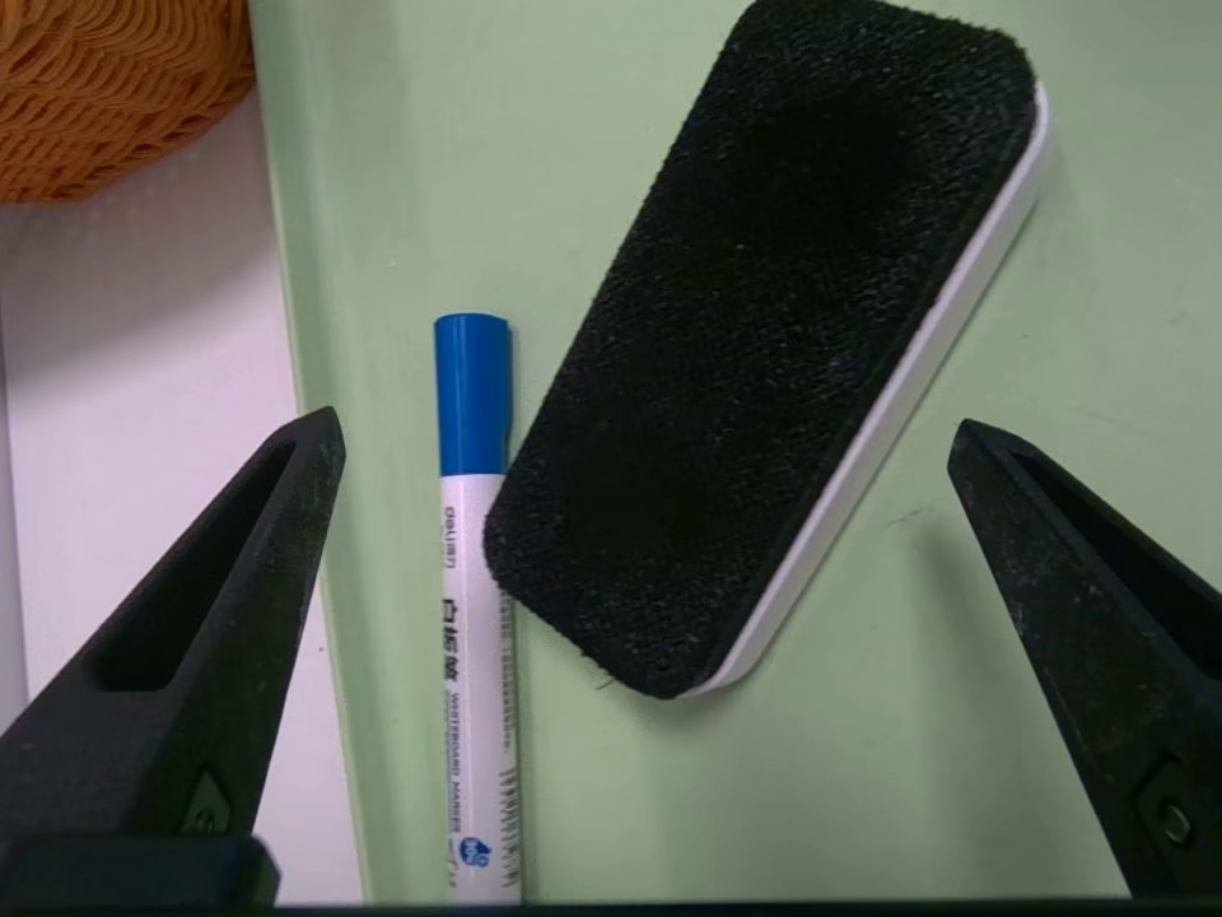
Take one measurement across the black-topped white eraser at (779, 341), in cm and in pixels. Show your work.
Real size ≈ 6.1 cm
Endpoints: (615, 258), (915, 411)
Apparent size = √((915 − 615)² + (411 − 258)²) = 337 px
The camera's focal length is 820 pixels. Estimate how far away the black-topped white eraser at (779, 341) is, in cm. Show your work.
Depth = focal length × real size / apparent size = 820 × 6.1 / 337 = 14.8 cm
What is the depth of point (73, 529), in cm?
28.9
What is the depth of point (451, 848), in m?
0.18
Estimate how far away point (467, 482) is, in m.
0.18
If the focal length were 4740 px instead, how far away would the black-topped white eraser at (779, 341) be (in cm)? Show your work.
Depth = focal length × real size / apparent size = 4740 × 6.1 / 337 = 85.8 cm
